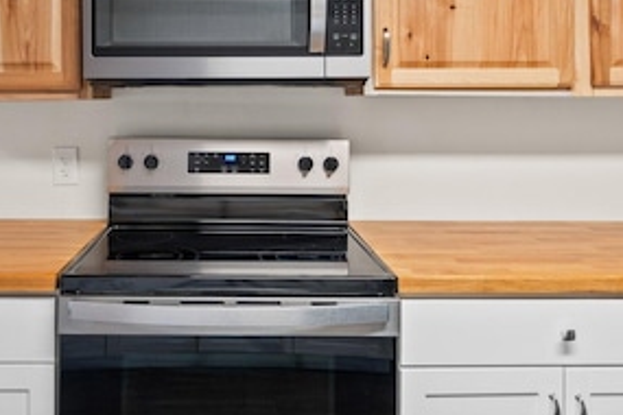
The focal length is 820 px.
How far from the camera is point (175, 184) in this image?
2351mm

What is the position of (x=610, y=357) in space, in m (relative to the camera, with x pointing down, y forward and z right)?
(0.31, 1.85, 0.63)

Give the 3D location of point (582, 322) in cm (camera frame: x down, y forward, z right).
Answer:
(24, 184, 57)

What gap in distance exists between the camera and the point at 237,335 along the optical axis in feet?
5.84

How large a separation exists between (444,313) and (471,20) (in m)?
0.79

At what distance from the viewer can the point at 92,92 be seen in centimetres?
219

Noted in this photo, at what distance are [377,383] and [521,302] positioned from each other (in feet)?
1.15

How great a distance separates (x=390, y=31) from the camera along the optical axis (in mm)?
2119

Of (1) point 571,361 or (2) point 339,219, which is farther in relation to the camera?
(2) point 339,219

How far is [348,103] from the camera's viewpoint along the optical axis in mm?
2499

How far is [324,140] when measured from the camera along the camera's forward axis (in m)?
2.39

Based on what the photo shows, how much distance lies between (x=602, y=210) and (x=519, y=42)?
0.70 meters

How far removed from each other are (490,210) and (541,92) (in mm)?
486

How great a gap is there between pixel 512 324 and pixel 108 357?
2.83 ft

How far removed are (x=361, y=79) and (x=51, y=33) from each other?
32.1 inches

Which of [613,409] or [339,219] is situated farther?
[339,219]

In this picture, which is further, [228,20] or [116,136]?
[116,136]

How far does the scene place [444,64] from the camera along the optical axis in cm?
214

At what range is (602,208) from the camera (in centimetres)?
259

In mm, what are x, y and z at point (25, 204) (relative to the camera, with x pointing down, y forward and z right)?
(-10, 2475, -878)

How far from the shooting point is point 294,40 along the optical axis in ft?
6.81
